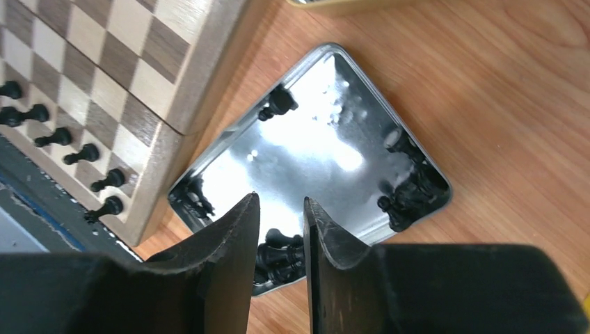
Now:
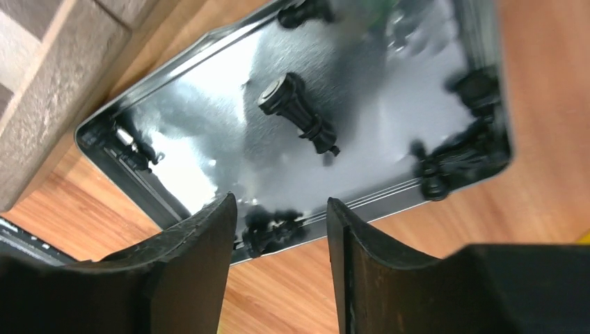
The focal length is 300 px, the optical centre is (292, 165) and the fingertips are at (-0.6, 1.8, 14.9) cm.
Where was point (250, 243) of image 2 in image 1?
[273, 272]
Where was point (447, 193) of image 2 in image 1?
[407, 224]
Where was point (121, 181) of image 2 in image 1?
[191, 225]
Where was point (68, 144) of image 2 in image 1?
[166, 203]
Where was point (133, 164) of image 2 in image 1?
[197, 214]
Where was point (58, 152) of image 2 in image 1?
[161, 209]
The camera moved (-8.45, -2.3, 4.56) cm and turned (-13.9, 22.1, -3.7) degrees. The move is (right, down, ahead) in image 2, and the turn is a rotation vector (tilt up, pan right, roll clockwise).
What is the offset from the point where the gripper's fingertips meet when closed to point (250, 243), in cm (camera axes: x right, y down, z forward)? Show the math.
In image 1: (273, 272)
Lens distortion: small
Corrected for the turn = (273, 272) rotated by (13.9, -22.1, 3.7) degrees = (147, 196)
Shift in x = 147 − 250 = -103 px
Pixels from centre = 147 − 292 = -145 px
Depth = (focal length × move right − pixels from centre × move ahead) ÷ shift = (300 × (-8.45) − (-145) × 4.56) ÷ (-103) = (-2535 − (-661.2)) ÷ (-103) = -1873.8 ÷ (-103) = 18.2 cm
Right of the camera = (x − centre x) × depth ÷ focal length = (250 − 292) × 18.2 ÷ 300 = -2.5 cm
Down from the camera = (y − centre y) × depth ÷ focal length = (243 − 165) × 18.2 ÷ 300 = 4.7 cm
From the fingertips = (right, down, depth) − fingertips = (-2.5, 4.7, 18.2) − (-0.6, 1.8, 14.9) = (-1.9, 2.9, 3.3) cm
Between the fingers? no
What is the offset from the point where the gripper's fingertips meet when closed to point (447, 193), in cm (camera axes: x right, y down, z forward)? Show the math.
In image 1: (407, 224)
Lens distortion: small
Corrected for the turn = (407, 224) rotated by (13.9, -22.1, 3.7) degrees = (283, 151)
Shift in x = 283 − 447 = -164 px
Pixels from centre = 283 − 292 = -9 px
Depth = (focal length × move right − pixels from centre × move ahead) ÷ shift = (300 × (-8.45) − (-9) × 4.56) ÷ (-164) = (-2535 − (-41.04)) ÷ (-164) = -2493.96 ÷ (-164) = 15.2 cm
Right of the camera ≈ 8.0 cm
Down from the camera ≈ 1.5 cm
From the fingertips = (right, down, depth) − fingertips = (8.0, 1.5, 15.2) − (-0.6, 1.8, 14.9) = (8.6, -0.3, 0.3) cm
Between the fingers? no
